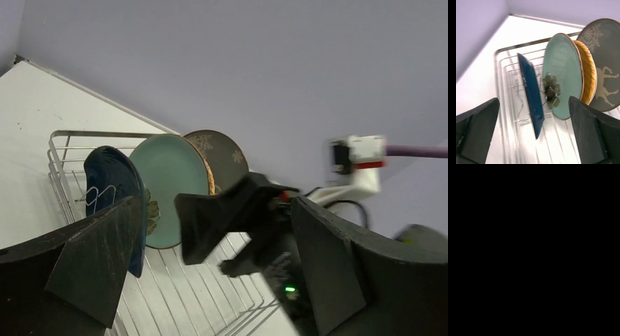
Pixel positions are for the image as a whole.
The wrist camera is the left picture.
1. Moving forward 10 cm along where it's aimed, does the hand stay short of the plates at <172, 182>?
yes
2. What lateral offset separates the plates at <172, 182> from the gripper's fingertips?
8.9 cm to the left
